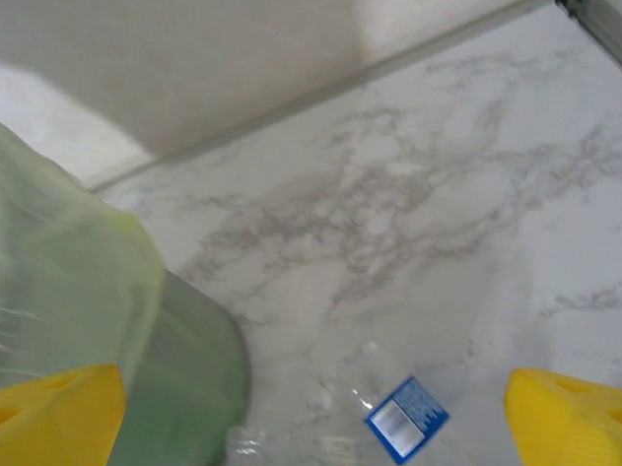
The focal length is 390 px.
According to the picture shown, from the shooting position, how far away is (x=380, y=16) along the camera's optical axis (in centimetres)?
47.7

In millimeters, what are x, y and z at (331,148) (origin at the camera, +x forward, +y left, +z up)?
(482, -26, 105)

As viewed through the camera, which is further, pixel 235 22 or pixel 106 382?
pixel 235 22

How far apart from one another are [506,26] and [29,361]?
22.85 inches

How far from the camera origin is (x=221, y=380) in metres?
0.327

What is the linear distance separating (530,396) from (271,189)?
42.0 cm

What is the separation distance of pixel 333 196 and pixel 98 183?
36.7 cm

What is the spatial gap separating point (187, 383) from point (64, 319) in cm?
14.5

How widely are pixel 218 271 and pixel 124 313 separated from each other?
0.269 m

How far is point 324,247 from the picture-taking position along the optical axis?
0.429 m

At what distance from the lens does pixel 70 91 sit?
0.446 meters

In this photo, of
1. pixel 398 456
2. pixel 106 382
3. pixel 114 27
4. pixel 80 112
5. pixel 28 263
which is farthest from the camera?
pixel 80 112

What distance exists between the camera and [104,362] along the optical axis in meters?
0.169

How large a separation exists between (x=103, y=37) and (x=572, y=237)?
512 mm

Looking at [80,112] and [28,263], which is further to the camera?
[80,112]

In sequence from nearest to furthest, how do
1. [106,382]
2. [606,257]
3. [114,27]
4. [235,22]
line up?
[106,382]
[606,257]
[114,27]
[235,22]

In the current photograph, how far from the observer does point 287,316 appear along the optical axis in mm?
408

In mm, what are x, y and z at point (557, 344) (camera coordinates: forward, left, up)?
(330, -212, -96)

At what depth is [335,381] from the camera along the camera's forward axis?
0.368 m

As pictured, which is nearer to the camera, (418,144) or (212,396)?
(212,396)

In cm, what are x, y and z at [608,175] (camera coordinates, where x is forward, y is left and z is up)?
(37.5, -29.1, 5.6)

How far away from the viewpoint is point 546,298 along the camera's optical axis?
13.65 inches

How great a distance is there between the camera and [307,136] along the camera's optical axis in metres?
0.501
